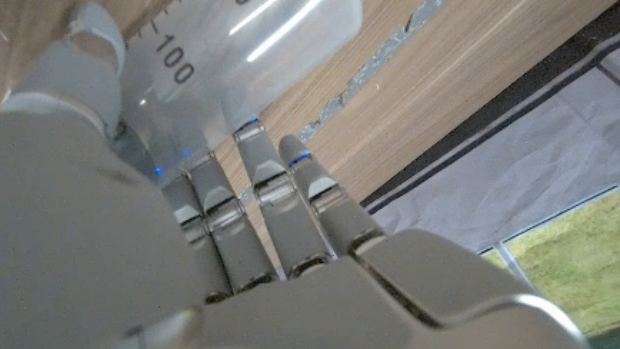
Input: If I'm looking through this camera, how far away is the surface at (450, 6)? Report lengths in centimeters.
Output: 24.5 cm
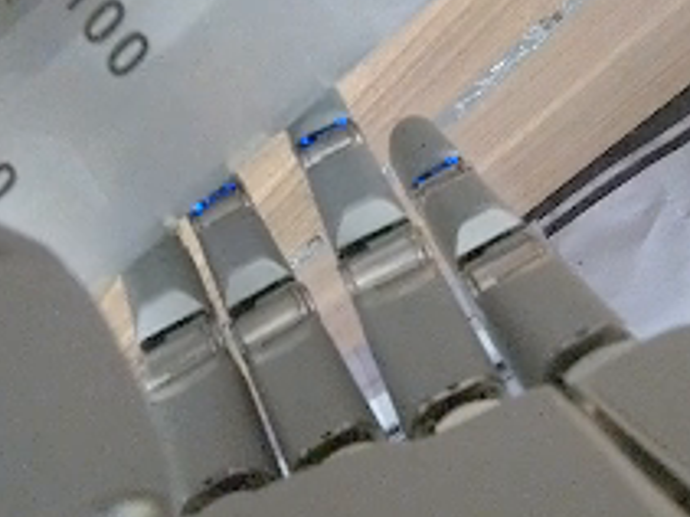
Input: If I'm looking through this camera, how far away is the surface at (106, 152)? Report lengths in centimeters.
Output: 12.0 cm
